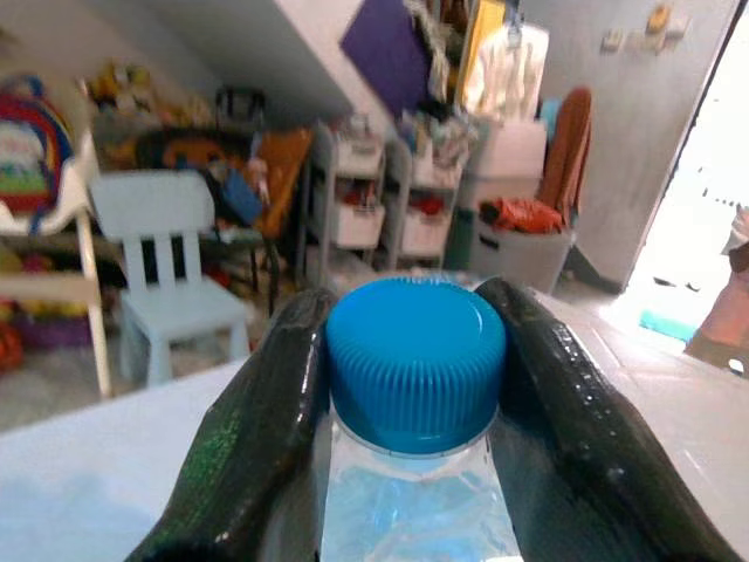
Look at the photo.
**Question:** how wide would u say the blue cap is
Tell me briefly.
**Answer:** From the image, the width of the blue cap is estimated at 2.7cm.

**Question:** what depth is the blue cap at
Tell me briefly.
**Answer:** The range from the camera to the blue cap is 7.4cm.

